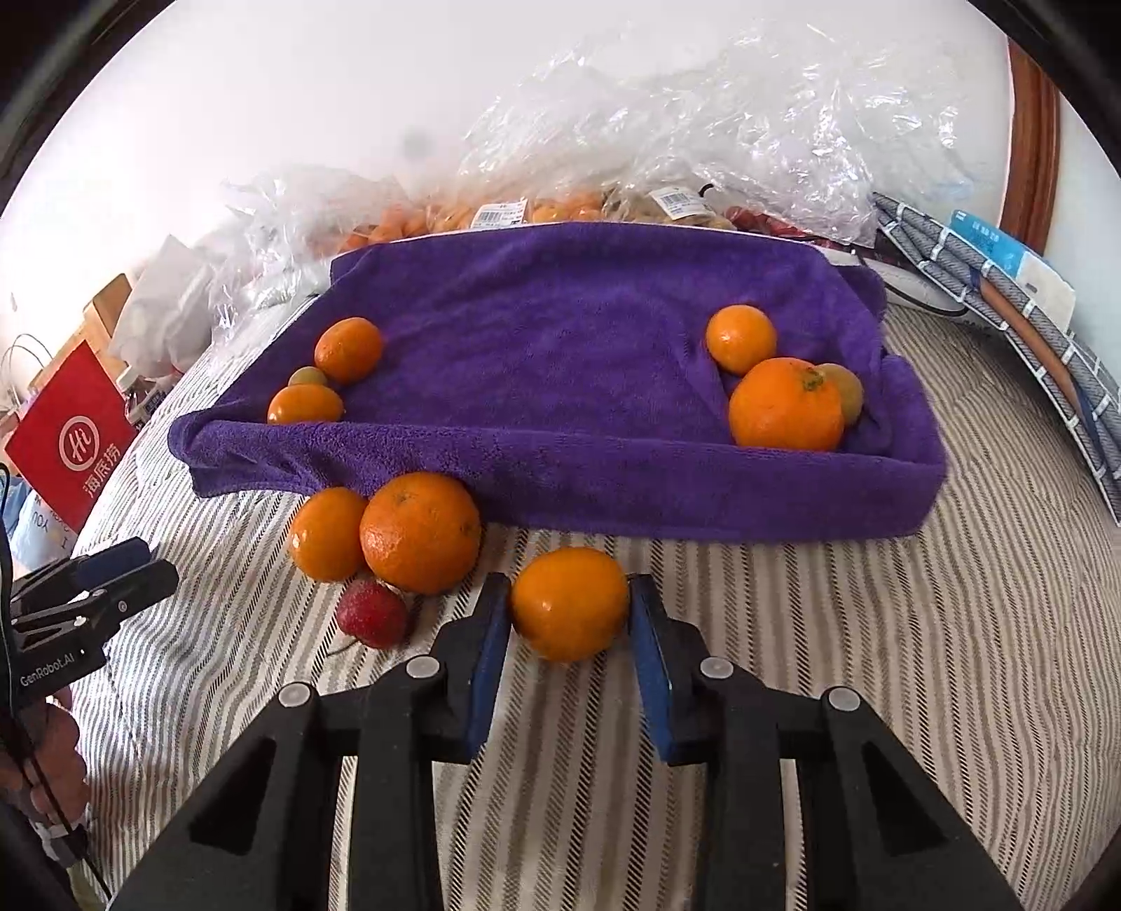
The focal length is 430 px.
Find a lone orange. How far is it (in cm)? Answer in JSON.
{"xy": [569, 603], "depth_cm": 10.5}
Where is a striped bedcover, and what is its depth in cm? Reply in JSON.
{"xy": [876, 666], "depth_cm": 10.4}
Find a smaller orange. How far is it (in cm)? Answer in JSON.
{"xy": [326, 535], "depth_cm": 13.0}
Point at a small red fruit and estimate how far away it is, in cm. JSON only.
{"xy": [372, 614], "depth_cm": 11.9}
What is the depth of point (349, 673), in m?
0.122
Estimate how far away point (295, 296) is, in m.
0.308
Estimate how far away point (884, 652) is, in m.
0.107
